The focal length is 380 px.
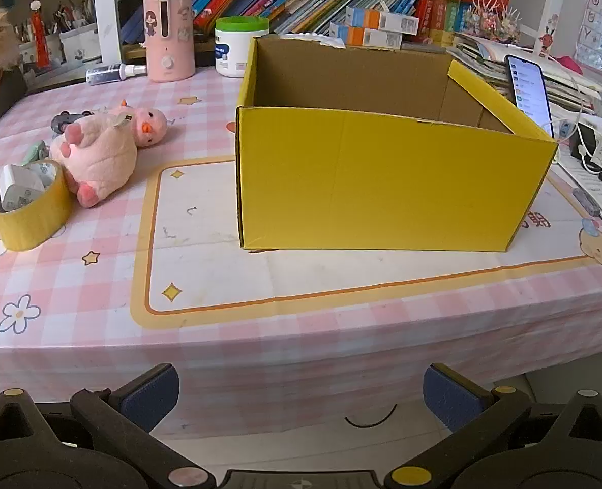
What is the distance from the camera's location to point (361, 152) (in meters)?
0.24

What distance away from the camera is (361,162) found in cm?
24.9

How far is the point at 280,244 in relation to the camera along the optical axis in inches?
11.67

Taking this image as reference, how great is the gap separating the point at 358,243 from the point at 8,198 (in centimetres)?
30.7

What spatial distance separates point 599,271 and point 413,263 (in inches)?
9.34

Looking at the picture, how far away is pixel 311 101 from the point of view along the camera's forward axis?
0.43 metres

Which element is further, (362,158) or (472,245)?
(472,245)

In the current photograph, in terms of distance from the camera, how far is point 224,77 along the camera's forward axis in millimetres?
608

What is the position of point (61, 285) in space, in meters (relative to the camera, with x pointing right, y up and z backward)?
(-0.189, -0.029, -0.256)

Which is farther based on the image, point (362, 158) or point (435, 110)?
point (435, 110)

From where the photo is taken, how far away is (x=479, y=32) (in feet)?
2.32

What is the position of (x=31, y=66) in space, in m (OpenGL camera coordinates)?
(-0.616, 0.428, -0.643)

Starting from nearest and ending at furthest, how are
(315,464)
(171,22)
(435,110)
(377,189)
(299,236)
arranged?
(377,189), (299,236), (435,110), (171,22), (315,464)

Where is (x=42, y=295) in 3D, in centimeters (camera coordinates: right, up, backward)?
(-20.3, -3.6, -24.7)

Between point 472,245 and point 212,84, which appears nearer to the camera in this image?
point 472,245

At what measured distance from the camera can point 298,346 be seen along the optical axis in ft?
0.82

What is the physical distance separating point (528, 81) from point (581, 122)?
12.2 centimetres

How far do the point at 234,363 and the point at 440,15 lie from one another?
0.90m

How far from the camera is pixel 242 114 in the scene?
0.22 meters

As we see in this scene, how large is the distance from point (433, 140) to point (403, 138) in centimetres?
2.2

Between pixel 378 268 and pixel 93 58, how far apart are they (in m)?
0.84

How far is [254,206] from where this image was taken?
0.885ft

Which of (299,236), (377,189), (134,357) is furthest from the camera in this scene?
(299,236)
